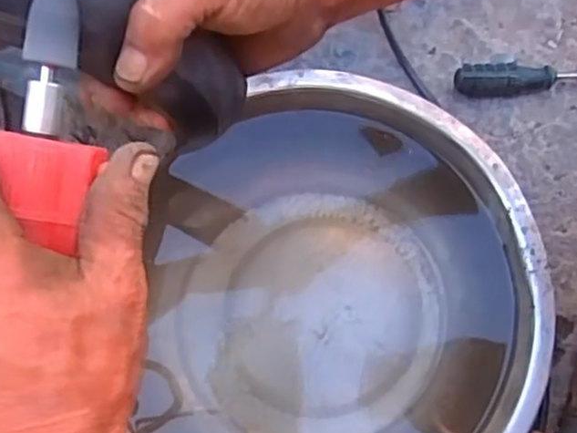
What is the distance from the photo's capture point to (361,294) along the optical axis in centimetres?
60.2

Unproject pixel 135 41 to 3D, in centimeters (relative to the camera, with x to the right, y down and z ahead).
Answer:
(-6.3, -7.3, 30.2)

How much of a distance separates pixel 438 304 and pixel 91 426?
1.282 ft

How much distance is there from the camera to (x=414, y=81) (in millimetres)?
671

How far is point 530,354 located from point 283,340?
206 mm

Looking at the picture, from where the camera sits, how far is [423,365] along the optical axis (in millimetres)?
573

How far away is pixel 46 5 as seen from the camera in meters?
0.282

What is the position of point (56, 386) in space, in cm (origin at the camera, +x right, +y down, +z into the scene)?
(-7.7, 5.8, 24.3)

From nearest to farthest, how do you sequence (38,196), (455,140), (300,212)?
(38,196) → (455,140) → (300,212)

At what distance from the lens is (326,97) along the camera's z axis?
577 millimetres

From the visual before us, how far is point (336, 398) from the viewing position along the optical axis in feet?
1.903

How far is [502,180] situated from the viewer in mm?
537

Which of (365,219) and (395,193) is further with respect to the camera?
(395,193)

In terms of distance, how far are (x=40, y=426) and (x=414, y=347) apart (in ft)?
1.266

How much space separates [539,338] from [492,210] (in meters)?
0.110

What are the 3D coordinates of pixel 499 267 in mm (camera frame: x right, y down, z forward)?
(172, 42, 555)

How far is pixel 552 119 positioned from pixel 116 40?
468mm

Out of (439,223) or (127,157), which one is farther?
(439,223)

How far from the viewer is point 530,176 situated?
632mm

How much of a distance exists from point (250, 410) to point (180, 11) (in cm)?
37.3

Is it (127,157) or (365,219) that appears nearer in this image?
(127,157)

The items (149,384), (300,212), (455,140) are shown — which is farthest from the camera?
(149,384)

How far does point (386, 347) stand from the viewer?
0.581 meters
